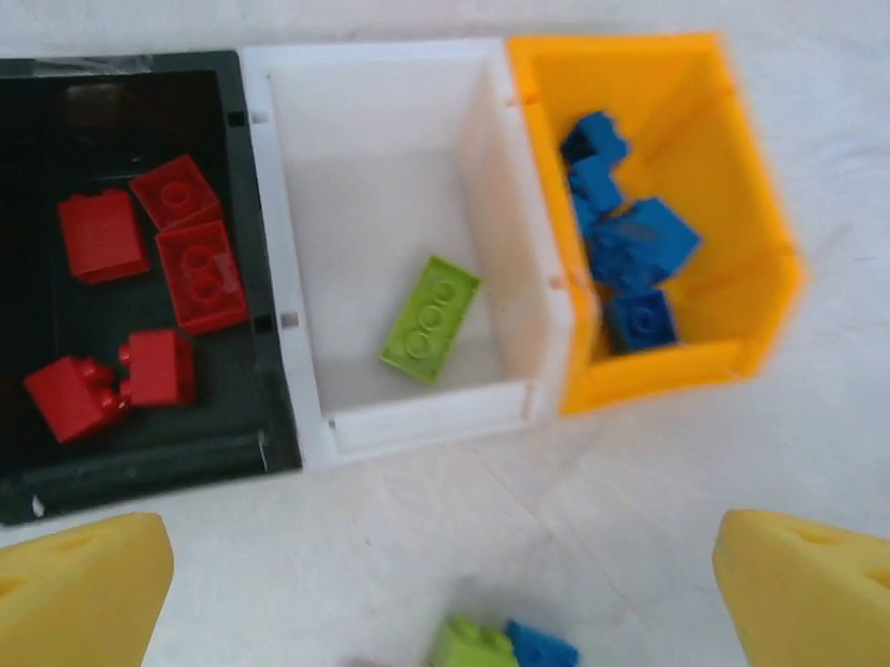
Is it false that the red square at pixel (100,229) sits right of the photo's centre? Yes
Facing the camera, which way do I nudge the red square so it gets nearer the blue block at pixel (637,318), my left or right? Left
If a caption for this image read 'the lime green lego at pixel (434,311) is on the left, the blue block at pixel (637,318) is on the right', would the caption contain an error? No
